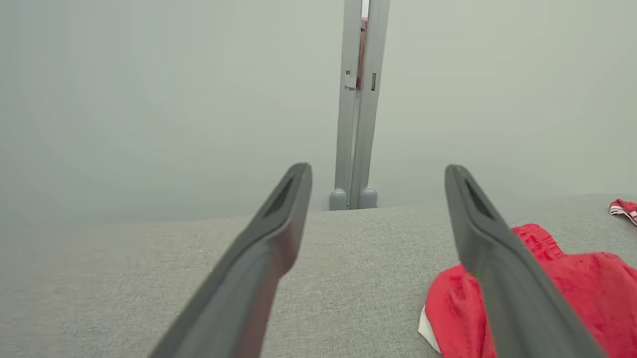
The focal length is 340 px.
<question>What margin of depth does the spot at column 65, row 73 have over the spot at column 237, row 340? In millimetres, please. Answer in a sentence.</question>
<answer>Along the optical axis, the spot at column 65, row 73 is offset behind the spot at column 237, row 340 by 520 millimetres.</answer>
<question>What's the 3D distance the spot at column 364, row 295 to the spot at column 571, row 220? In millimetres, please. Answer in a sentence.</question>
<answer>Measured point to point, the spot at column 364, row 295 and the spot at column 571, row 220 are 339 millimetres apart.</answer>
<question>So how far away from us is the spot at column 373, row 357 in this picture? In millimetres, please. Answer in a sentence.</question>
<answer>In this image, the depth of the spot at column 373, row 357 is roughly 251 millimetres.</answer>
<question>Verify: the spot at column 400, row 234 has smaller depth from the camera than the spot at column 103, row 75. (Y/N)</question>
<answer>Y.</answer>
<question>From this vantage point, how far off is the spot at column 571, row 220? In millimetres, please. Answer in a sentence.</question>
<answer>The estimated depth of the spot at column 571, row 220 from the camera is 423 millimetres.</answer>
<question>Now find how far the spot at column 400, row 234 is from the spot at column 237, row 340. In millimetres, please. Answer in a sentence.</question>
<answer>As the crow flies, the spot at column 237, row 340 to the spot at column 400, row 234 is 348 millimetres.</answer>
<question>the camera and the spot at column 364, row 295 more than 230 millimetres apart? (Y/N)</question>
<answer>Y.</answer>
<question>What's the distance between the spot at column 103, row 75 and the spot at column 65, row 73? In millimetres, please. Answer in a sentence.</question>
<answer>Measured in 3D, the distance from the spot at column 103, row 75 to the spot at column 65, row 73 is 57 millimetres.</answer>
